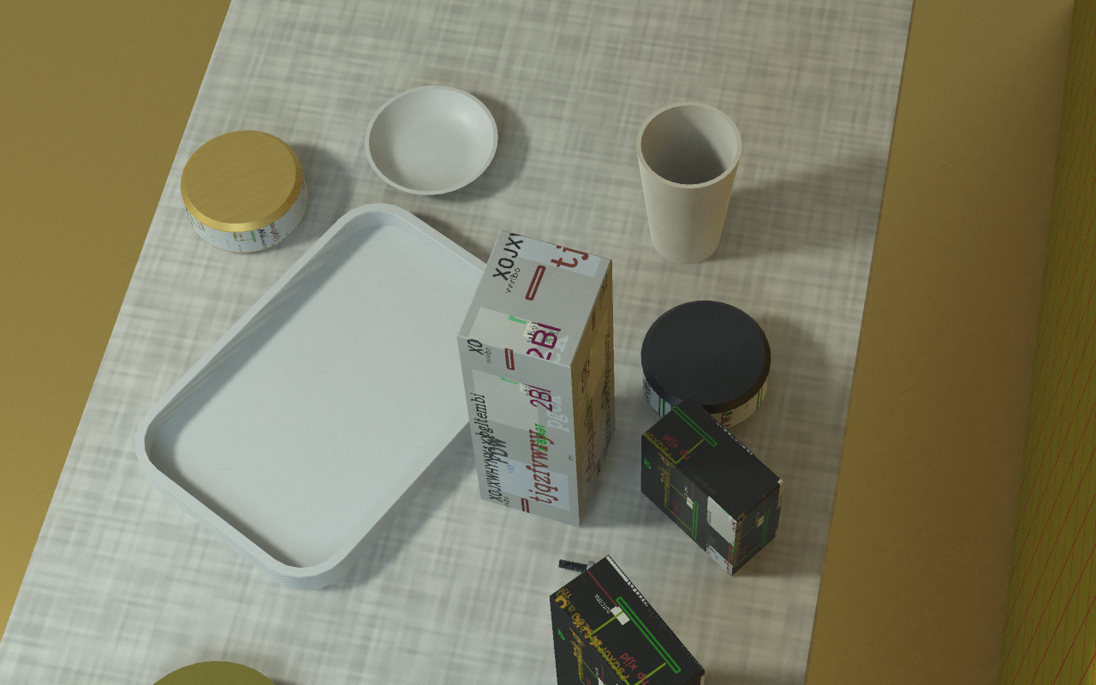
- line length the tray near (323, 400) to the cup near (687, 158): 30 cm
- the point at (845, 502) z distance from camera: 214 cm
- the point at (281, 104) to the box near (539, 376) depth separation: 34 cm
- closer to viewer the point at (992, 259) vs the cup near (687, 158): the cup near (687, 158)
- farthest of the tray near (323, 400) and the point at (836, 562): the point at (836, 562)
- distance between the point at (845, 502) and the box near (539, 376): 102 cm
